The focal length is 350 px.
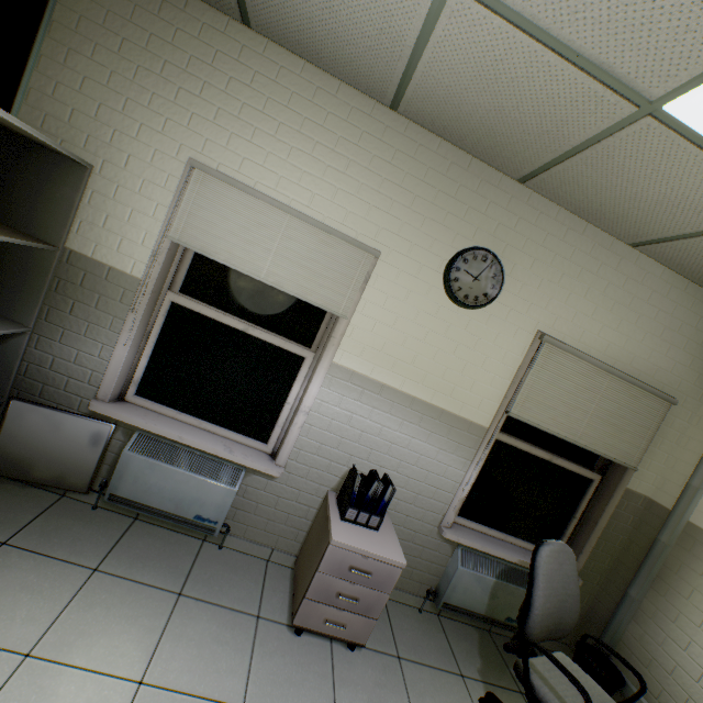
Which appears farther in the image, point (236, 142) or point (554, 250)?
point (554, 250)

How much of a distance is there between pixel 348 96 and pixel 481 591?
3.77 meters

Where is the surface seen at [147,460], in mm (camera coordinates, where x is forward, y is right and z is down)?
(2357, -1367, 733)

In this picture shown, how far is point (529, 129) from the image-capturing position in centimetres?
193

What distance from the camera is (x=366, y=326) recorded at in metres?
2.52

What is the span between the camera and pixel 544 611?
2.01m

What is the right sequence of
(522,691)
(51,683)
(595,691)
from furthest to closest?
(522,691), (595,691), (51,683)

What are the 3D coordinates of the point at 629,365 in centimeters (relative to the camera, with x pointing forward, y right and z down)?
(281, 222, 11)

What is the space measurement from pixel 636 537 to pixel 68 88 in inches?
207

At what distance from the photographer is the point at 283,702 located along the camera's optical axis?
182 cm

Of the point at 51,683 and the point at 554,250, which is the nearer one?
the point at 51,683

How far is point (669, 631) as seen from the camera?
254 centimetres

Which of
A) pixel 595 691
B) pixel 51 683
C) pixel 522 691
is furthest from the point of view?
pixel 522 691

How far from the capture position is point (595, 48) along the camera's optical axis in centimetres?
137

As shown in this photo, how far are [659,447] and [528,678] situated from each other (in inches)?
86.0

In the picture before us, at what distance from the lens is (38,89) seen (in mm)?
2092

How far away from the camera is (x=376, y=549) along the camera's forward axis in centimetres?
219

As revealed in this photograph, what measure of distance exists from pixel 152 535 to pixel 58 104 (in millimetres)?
2809

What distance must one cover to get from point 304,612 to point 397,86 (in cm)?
321

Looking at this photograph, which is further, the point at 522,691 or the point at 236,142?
the point at 522,691

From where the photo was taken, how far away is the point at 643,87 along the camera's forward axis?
1436mm

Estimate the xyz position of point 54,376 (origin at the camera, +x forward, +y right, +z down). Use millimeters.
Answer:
(2336, -1975, 164)

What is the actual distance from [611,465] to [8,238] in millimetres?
4395
